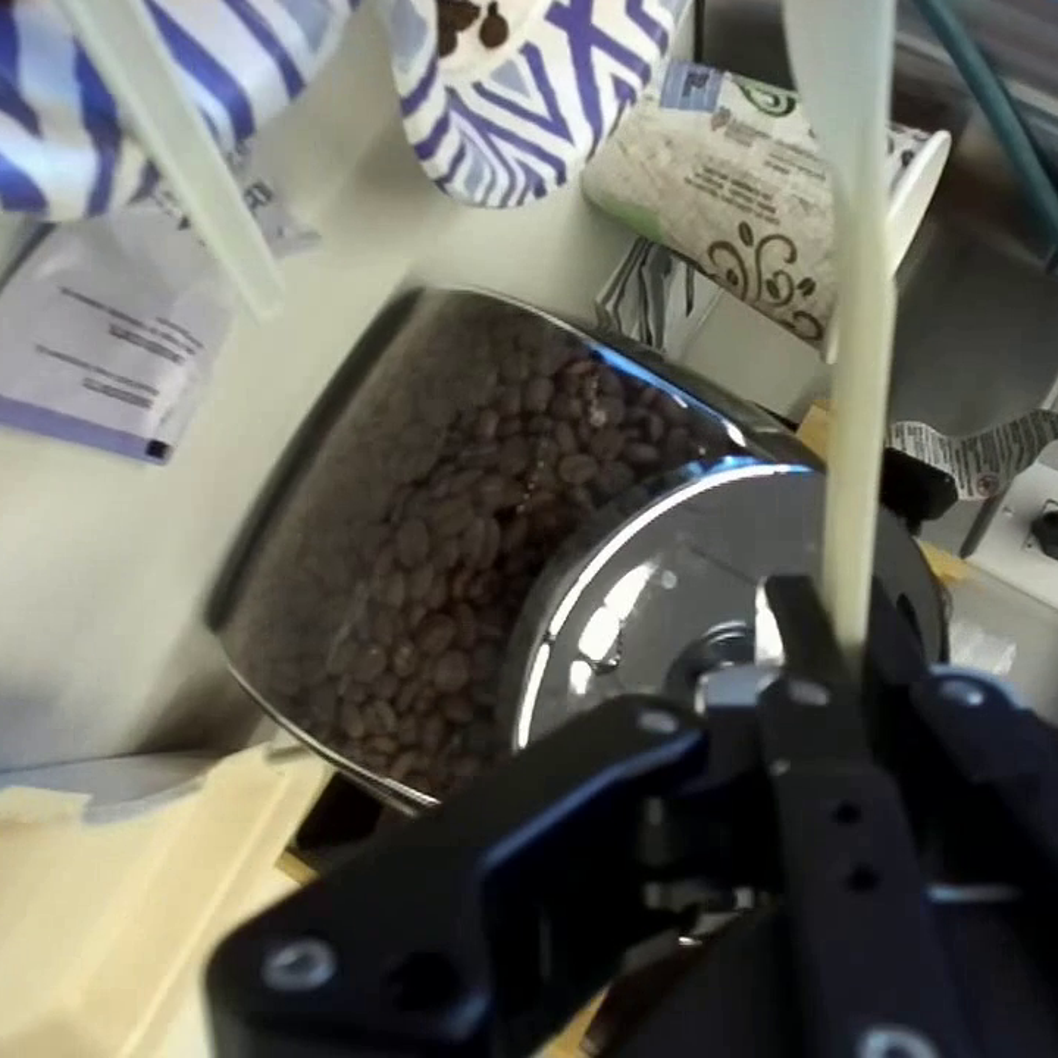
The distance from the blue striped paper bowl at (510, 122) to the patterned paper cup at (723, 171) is 10.7 cm.
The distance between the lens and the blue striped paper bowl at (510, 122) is 28.9 cm.
